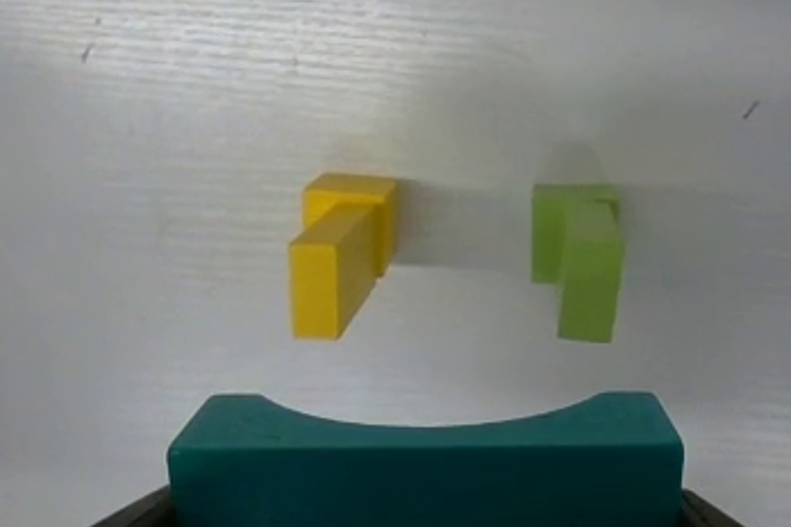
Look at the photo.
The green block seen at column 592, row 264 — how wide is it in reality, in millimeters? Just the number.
15
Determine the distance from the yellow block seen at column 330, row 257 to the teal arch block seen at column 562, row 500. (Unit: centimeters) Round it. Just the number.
11
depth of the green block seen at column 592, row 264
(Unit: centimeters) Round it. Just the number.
21
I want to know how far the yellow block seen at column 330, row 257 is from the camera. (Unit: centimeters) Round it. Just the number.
22
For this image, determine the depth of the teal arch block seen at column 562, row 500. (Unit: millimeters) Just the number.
132
